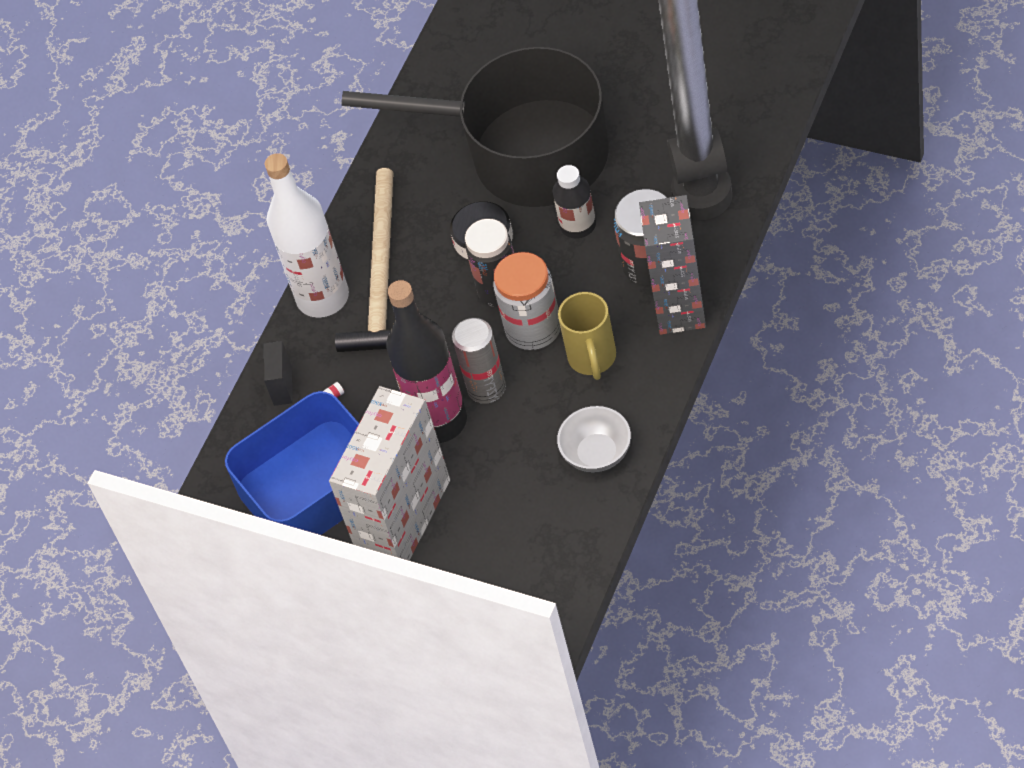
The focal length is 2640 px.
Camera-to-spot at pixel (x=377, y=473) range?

10.8 ft.

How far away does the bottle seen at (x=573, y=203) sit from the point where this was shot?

11.9 ft.

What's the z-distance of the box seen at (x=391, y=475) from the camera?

10.8 ft.

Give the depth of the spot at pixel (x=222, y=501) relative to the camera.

11.6 ft.

